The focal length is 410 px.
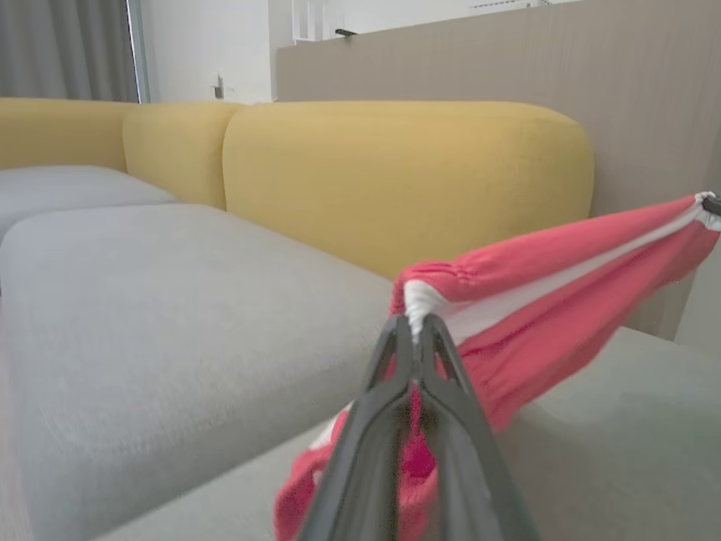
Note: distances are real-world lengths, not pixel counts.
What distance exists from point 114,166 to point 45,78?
105.0 centimetres

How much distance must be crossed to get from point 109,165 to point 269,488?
8.099ft

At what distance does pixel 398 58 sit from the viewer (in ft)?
3.900

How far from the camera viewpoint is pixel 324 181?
3.291 ft

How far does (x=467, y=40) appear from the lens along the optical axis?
3.303ft

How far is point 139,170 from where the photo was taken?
2145mm

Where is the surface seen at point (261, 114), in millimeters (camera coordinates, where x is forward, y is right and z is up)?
(1271, -284, 457)

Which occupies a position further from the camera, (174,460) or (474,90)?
(474,90)

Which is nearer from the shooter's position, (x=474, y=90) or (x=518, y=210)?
(x=518, y=210)

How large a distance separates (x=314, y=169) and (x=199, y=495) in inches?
32.75

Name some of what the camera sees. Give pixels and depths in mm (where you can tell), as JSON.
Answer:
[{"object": "cushion", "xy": [714, 460], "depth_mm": 287}, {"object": "garment", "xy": [571, 309]}]

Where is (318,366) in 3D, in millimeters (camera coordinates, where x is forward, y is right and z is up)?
(512, -51, -119)

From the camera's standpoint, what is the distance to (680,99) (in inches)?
26.57

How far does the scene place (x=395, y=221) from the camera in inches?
32.45

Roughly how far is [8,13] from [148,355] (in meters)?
3.209

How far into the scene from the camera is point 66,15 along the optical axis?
2776 millimetres

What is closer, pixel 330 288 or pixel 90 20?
pixel 330 288

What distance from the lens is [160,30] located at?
8.331 feet
